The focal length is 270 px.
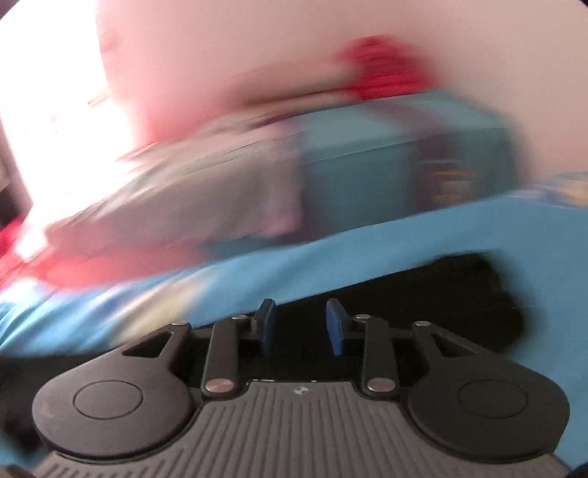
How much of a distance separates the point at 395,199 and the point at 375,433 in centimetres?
71.8

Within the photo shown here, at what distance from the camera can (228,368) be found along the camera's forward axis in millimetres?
62

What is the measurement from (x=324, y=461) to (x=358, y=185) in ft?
2.247

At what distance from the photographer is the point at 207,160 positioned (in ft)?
2.352

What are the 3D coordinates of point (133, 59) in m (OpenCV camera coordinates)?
(-0.808, -0.880, 0.941)

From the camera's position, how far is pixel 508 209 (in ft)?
0.797

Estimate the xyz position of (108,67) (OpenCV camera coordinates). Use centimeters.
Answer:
(-98.1, -89.2, 94.9)

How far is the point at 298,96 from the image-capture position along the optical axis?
2.995 ft

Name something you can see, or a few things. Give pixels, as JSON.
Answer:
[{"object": "pants", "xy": [441, 294]}]

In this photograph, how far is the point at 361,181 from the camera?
2.220ft

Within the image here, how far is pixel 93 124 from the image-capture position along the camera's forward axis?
1214mm

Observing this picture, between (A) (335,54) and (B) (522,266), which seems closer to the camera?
(B) (522,266)

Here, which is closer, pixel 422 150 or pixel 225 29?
pixel 422 150

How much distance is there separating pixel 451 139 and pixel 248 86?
717mm

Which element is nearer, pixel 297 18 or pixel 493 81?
pixel 493 81

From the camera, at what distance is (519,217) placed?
22.8 centimetres

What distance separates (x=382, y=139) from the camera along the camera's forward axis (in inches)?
24.93

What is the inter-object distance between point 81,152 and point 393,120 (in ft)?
5.913
